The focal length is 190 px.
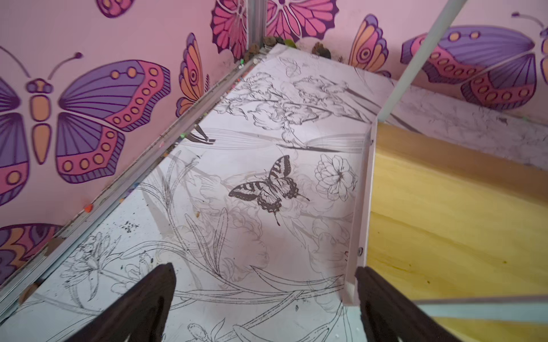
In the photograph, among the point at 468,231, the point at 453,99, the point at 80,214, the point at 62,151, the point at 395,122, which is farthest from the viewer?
the point at 453,99

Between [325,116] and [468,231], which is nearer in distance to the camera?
[468,231]

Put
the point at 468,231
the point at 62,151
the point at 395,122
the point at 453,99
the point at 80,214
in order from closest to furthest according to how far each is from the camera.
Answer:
the point at 468,231 < the point at 62,151 < the point at 80,214 < the point at 395,122 < the point at 453,99

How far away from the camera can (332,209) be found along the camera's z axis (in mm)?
218

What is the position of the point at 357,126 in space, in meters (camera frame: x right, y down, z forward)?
(0.140, -0.060, 0.292)

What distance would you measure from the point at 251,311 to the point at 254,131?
20.1 cm

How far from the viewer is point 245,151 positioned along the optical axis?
259 mm

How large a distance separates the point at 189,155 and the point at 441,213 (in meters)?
0.280

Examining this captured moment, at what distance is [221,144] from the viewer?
0.868 ft

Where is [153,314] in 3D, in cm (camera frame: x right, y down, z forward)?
(-4.5, 5.6, 7.8)

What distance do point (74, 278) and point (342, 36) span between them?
20.46 inches

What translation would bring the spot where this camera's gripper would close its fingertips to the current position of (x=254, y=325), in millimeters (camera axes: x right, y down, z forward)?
(-9, 73, 66)

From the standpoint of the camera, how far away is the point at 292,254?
0.191 metres

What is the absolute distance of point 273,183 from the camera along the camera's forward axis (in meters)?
0.233

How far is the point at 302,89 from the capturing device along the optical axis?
1.102 ft

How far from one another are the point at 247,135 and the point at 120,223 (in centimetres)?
17.6

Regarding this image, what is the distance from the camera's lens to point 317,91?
334 mm

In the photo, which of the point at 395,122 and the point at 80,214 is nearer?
the point at 80,214

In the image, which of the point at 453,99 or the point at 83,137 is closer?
the point at 83,137

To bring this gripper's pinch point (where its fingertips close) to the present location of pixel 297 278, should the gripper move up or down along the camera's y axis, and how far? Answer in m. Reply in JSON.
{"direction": "down", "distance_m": 0.046}

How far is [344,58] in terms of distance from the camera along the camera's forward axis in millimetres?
409

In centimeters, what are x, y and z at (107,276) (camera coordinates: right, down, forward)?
(-14.5, 9.3, 17.6)

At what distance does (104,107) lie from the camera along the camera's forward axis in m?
0.235

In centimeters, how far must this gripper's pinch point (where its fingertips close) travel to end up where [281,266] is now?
9.9

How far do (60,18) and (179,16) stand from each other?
145 millimetres

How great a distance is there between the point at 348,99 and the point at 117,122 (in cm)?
34.7

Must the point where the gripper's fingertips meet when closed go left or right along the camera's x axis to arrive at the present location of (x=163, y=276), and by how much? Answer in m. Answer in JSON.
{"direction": "left", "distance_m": 0.045}
